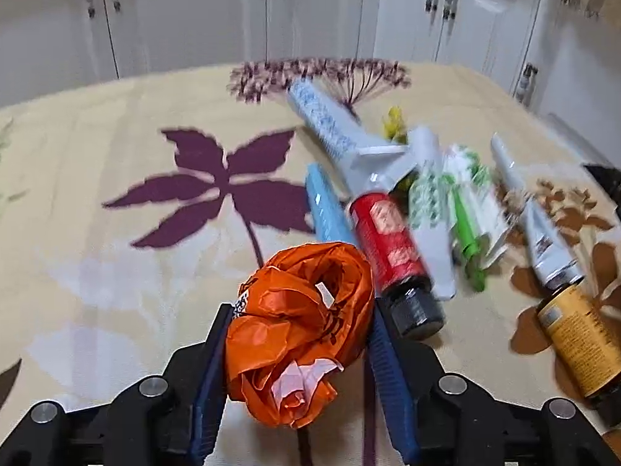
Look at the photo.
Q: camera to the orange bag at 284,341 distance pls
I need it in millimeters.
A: Depth: 95 mm.
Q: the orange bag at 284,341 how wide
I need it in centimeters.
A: It measures about 3.7 cm.
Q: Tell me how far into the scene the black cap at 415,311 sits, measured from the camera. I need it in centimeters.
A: Estimated at 14.0 cm.
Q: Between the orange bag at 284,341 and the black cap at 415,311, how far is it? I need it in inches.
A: About 2.6 in apart.
